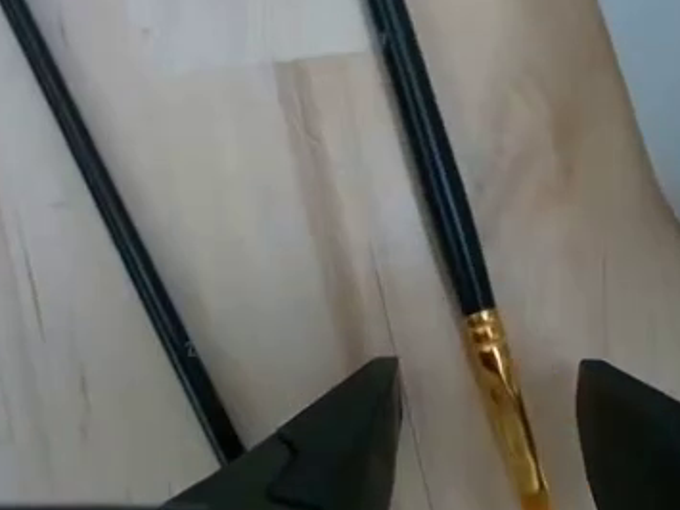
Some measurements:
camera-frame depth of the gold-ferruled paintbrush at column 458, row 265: 11.0 cm
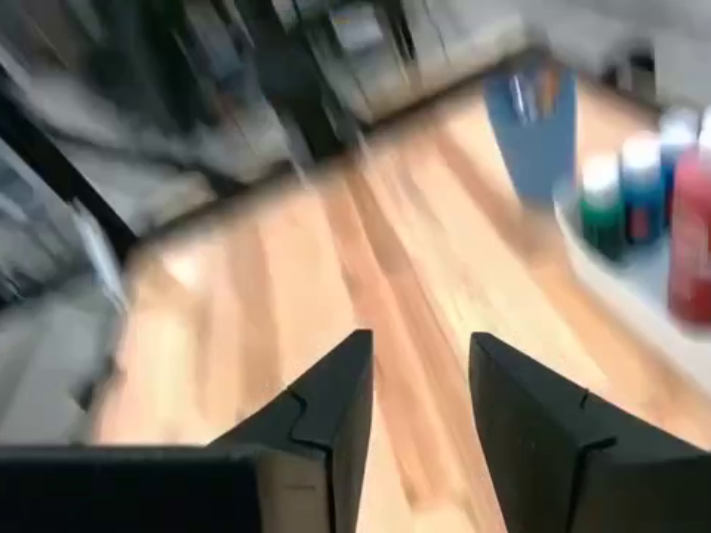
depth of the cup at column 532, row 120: 43.3 cm
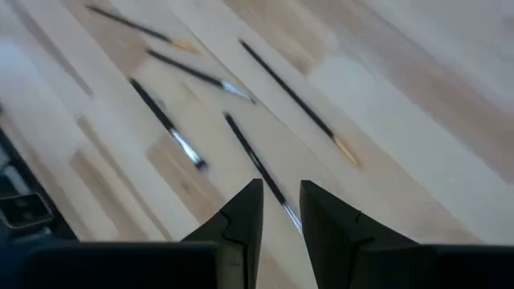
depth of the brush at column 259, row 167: 25.0 cm
